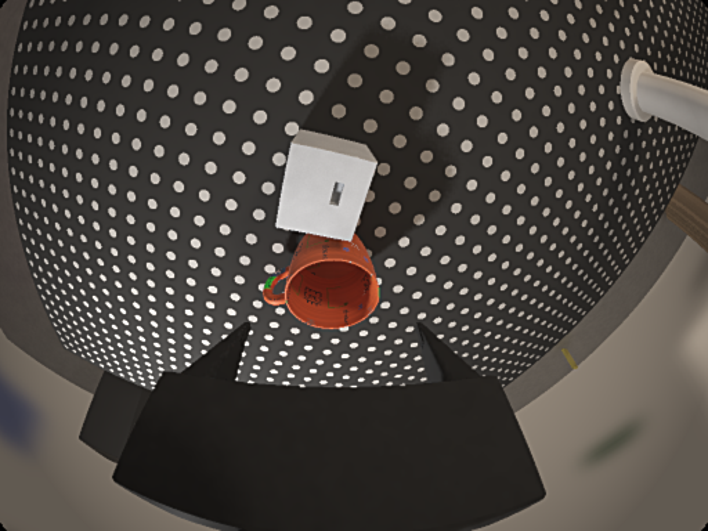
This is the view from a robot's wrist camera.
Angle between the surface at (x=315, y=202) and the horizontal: 0°
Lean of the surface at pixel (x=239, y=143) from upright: 90°
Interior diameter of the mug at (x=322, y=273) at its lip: 8.1 cm
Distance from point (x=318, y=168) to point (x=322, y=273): 15.1 cm
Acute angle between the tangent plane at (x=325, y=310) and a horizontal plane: 87°
